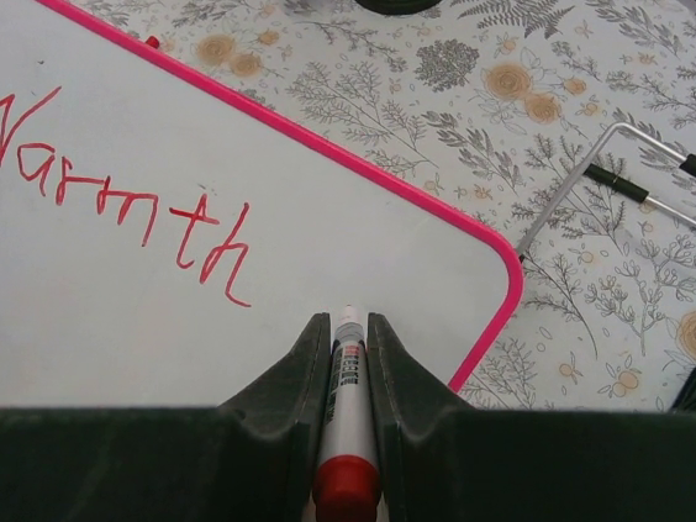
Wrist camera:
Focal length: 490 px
Question: Camera-to-spot at column 574, row 269 range?
Answer: 0.366 meters

Question: So how far away from us is the spot at column 597, row 315 in this picture?
Answer: 0.351 meters

Question: distance from the spot at column 576, row 473 to the spot at column 597, row 315?
Answer: 0.362 meters

